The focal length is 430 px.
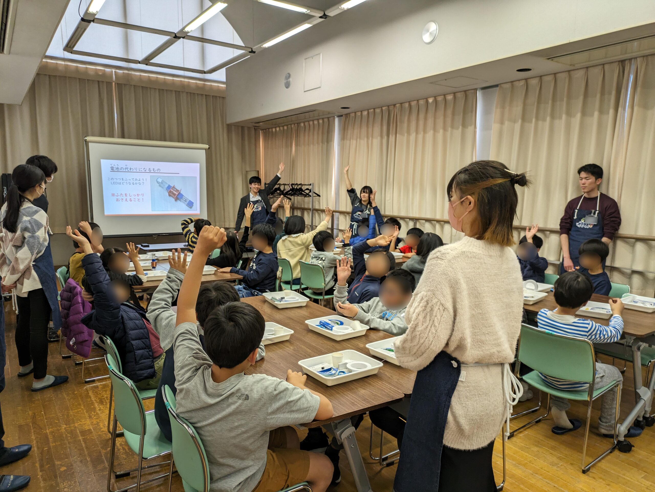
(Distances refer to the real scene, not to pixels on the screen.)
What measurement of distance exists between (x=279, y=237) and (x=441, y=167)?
2303mm

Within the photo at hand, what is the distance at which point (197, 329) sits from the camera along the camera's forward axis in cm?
156

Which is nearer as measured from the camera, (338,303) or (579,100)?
(338,303)

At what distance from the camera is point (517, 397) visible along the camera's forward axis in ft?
4.33

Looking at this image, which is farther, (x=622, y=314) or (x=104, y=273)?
(x=622, y=314)

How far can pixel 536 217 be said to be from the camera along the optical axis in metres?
4.71

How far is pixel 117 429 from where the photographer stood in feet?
8.34

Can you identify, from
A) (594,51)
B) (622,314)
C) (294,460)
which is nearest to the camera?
(294,460)

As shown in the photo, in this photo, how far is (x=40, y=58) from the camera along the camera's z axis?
4.17 metres

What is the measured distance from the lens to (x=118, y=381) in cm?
167

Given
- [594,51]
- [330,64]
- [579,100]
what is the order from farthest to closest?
[330,64]
[579,100]
[594,51]

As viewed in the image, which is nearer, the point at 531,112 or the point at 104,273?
the point at 104,273

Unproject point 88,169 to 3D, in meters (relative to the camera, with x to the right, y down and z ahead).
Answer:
(-3.95, -1.26, 7.12)

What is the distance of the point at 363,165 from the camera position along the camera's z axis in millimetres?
6777

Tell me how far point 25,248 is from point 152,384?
1430mm

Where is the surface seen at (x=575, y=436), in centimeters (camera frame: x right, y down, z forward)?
(153, 118, 266)

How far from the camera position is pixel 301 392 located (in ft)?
4.56

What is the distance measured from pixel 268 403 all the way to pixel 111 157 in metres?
7.21

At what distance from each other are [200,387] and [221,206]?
7.85 metres

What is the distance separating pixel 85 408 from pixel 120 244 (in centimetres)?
549

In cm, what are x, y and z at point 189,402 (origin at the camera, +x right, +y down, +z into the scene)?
(-43, 48, 134)

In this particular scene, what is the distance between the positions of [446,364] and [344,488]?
4.31ft

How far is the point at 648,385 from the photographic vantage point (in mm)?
2760
